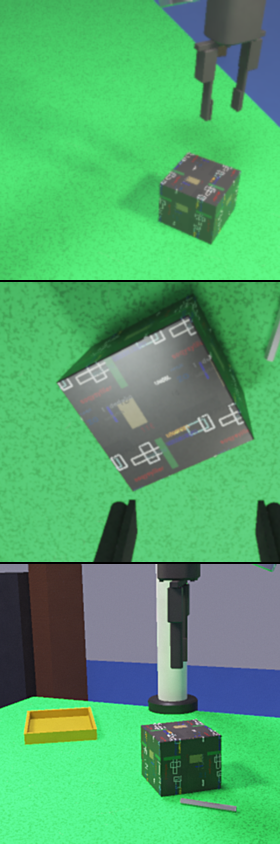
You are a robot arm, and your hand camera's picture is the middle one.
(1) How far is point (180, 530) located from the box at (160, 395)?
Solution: ~16 cm
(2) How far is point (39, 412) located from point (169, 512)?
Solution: ~12 cm
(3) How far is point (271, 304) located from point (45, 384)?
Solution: ~16 cm
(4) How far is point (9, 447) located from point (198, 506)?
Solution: ~15 cm
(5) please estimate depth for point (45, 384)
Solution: ~28 cm
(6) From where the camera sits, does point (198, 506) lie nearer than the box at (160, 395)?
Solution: no
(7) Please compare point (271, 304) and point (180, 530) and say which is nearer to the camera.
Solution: point (271, 304)
